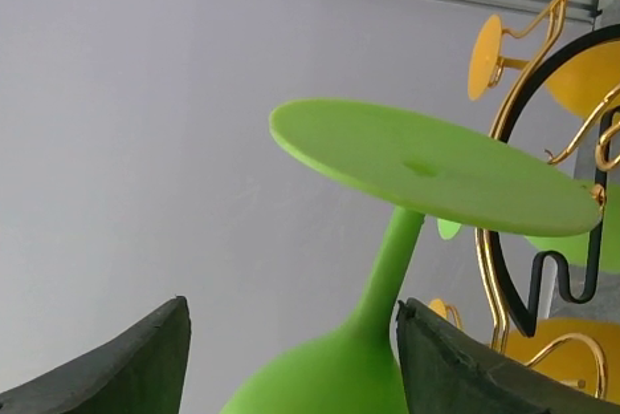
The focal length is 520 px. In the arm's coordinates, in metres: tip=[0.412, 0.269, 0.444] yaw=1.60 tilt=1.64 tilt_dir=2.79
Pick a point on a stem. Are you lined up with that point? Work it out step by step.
Stem: at (370, 319)
Where the gripper would land if it went straight down: (346, 321)
Error right in the image: about 0.006 m
Error up in the image: about -0.006 m
Image right, in the arm's axes = (cos(yaw), sin(yaw)) = (cos(1.60), sin(1.60)) = (-0.029, 1.000)
Image up, in the arm's axes = (-sin(yaw), cos(yaw)) = (-1.000, -0.029)
Move = error right * image right + error up * image up = 0.006 * (-0.029, 1.000) + (-0.006) * (-1.000, -0.029) = (0.006, 0.006) m
New position = tip + move = (0.412, 0.269) + (0.006, 0.006) = (0.418, 0.275) m
Length of the move = sqrt(0.006^2 + 0.006^2) = 0.008 m
Lined up (within 0.02 m)? 0.008 < 0.02, so yes
